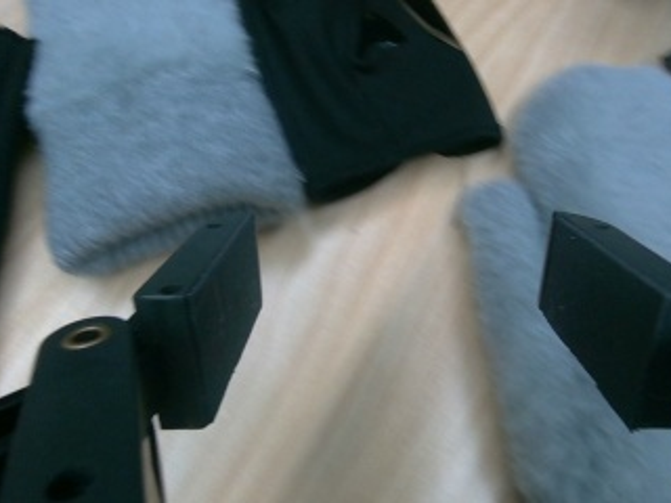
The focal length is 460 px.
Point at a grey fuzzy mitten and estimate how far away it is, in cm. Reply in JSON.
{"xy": [154, 120], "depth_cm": 15.7}
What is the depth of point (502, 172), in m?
0.195
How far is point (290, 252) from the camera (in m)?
0.172
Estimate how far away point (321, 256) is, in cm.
17.2
